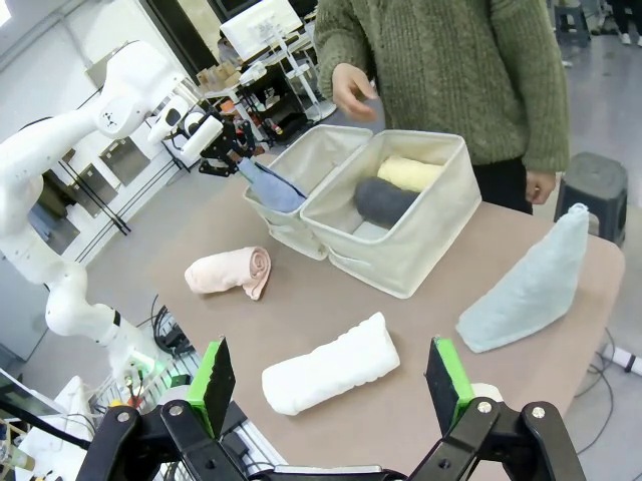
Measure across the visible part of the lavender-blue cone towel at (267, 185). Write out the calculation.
True span ≈ 6.2 cm
Opposite edges: (258, 199), (276, 174)
Span in the image = √((276 - 258)² + (199 - 174)²) = 31 px
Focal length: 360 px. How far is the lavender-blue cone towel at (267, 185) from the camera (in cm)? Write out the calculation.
Depth = focal length · true span / span in the image = 360 · 6.2 / 31 = 72.0 cm
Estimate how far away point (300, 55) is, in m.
3.196
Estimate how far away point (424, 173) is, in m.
0.681
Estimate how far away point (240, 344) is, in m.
0.716
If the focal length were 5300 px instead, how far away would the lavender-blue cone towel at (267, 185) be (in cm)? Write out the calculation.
Depth = focal length · true span / span in the image = 5300 · 6.2 / 31 = 1060.0 cm
